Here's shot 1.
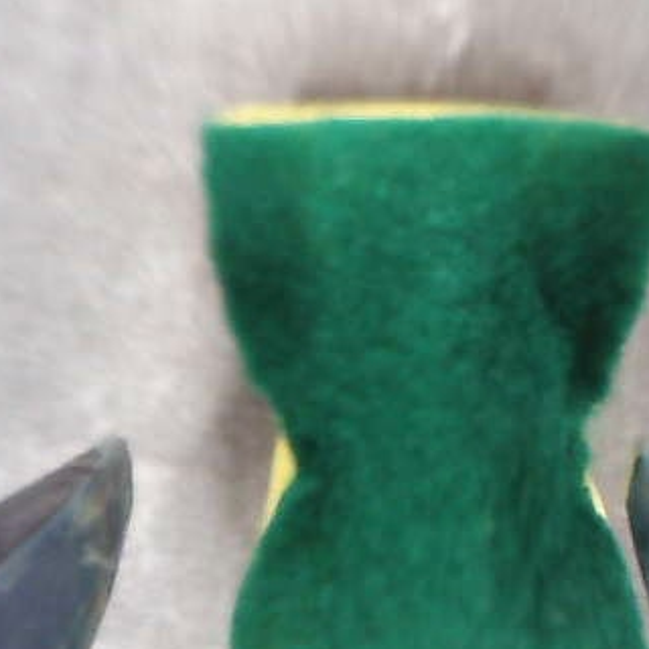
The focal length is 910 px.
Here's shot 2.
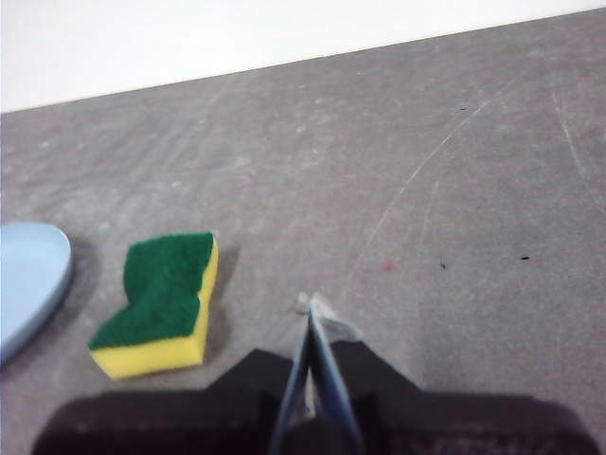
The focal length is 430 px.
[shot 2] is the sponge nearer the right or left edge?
left
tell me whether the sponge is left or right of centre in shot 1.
right
